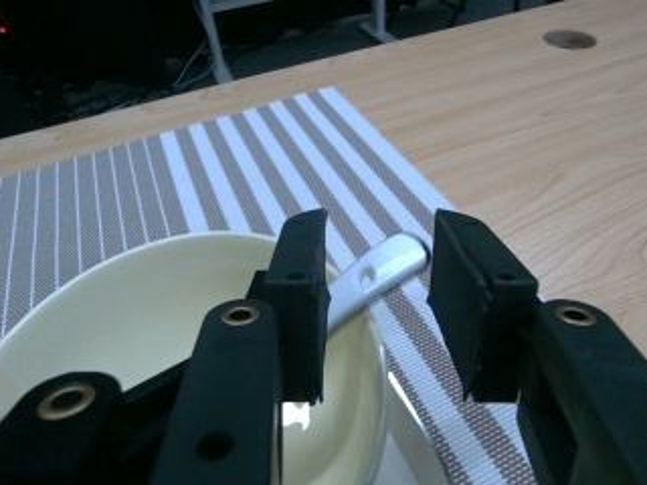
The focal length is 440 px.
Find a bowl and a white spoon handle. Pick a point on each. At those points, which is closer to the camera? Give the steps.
Bowl: at (100, 334), depth ≈ 16.0 cm
White spoon handle: at (383, 271), depth ≈ 13.3 cm
Comparison: 13.3 < 16.0
Closer to the camera: white spoon handle
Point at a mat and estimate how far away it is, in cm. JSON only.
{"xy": [118, 190], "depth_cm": 29.8}
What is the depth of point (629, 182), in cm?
27.5
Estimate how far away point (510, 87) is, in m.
0.367
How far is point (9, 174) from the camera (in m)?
0.319
